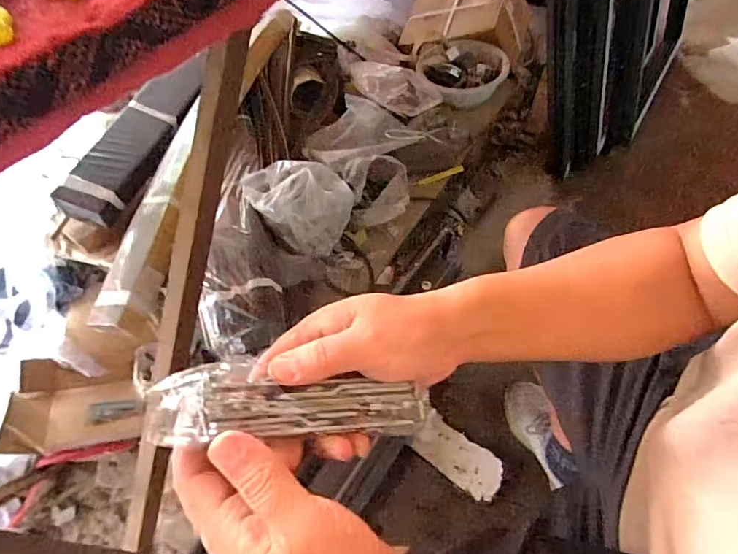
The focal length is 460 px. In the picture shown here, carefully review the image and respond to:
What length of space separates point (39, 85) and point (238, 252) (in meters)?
0.532

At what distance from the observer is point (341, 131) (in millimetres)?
1092

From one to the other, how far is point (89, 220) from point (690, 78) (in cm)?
196.0

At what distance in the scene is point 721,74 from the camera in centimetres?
157.1

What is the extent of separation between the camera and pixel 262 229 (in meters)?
0.863

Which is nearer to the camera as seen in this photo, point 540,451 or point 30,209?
point 540,451

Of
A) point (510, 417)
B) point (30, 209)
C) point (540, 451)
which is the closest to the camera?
point (540, 451)

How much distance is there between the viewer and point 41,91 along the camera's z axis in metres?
0.352

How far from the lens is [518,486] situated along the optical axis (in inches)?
34.47

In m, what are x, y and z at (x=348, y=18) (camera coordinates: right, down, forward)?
(-0.065, -0.885, 1.526)

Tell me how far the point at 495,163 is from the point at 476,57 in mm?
305

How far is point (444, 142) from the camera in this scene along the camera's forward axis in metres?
1.092

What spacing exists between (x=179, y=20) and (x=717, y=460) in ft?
1.782

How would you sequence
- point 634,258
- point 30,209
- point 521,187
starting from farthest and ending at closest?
point 521,187
point 30,209
point 634,258

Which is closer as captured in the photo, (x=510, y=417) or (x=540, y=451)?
(x=540, y=451)

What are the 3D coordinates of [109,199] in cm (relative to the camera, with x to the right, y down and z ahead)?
(-54.1, -16.8, 101.7)

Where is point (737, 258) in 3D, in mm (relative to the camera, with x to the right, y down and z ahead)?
(269, -14, 314)

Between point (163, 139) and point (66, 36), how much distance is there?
0.829 metres

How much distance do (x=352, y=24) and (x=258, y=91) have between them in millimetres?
558

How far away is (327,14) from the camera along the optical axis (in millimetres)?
1466

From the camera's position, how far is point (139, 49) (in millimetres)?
384

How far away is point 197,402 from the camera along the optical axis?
11.31 inches

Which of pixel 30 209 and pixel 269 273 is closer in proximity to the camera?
pixel 269 273
